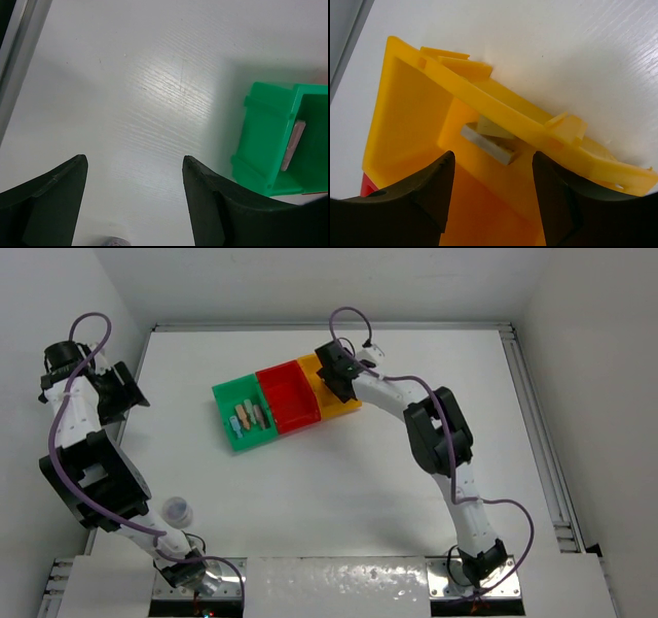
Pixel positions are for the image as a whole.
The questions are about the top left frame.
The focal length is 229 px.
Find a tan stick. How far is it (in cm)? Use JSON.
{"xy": [292, 144], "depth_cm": 33.1}
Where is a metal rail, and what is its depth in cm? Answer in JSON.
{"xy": [7, 90], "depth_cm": 24.3}
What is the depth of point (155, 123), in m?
0.29
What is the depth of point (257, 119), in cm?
28.5
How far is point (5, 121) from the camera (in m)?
0.25
